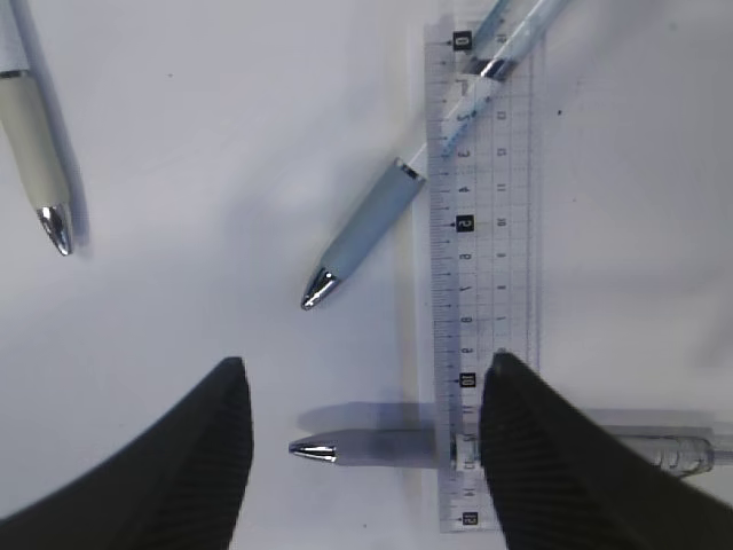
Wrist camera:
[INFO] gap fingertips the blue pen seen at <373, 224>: 2.3 inches
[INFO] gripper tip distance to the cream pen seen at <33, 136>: 4.9 inches
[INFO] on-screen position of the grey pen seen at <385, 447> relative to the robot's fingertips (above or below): Below
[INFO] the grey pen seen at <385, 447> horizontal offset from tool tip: Right 0.3 inches
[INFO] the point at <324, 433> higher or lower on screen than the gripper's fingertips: Lower
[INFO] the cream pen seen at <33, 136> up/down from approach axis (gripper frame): Up 1.4 inches
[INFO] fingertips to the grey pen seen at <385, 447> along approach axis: 1.8 inches
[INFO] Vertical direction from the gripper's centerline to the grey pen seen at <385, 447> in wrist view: Down
